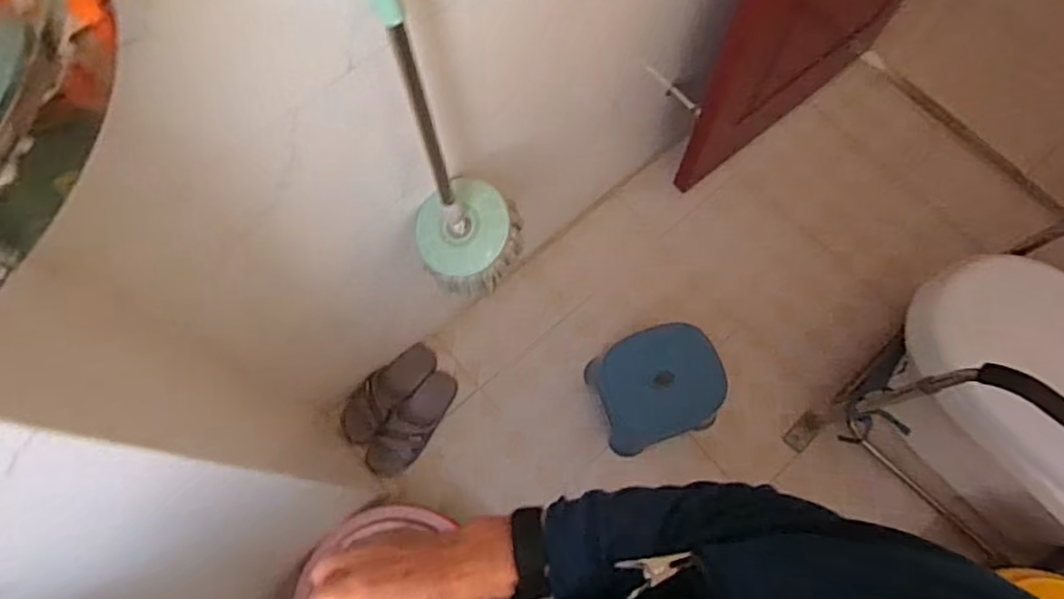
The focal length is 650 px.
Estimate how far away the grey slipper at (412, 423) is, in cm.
147.6
